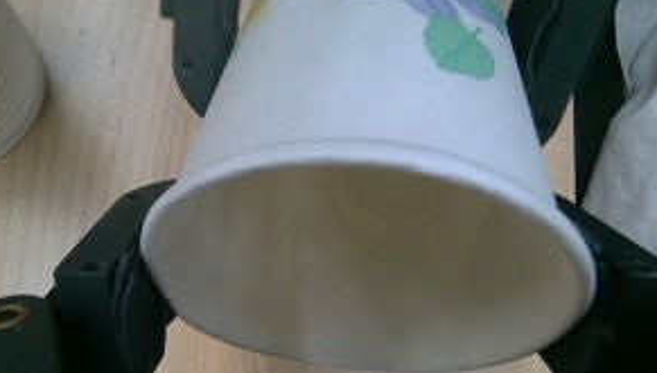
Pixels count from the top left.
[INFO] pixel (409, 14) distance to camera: 7 cm
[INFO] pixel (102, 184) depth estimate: 18 cm
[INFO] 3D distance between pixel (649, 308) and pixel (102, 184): 17 cm
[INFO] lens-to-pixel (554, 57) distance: 10 cm
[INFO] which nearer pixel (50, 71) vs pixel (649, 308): pixel (649, 308)
